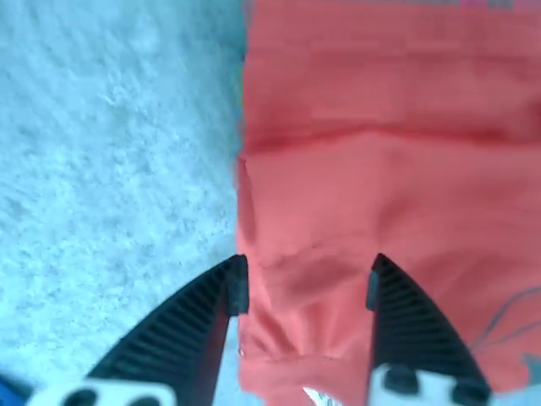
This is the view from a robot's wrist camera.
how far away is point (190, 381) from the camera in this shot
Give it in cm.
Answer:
8.1cm from the camera.
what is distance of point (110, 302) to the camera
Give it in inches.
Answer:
I'd estimate 7.2in.
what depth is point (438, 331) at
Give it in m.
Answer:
Around 0.094m.
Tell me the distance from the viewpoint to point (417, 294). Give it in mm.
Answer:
Depth: 108mm.
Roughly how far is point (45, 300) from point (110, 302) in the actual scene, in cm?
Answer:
They're about 2.9cm apart.
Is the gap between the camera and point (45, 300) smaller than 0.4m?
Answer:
Yes.
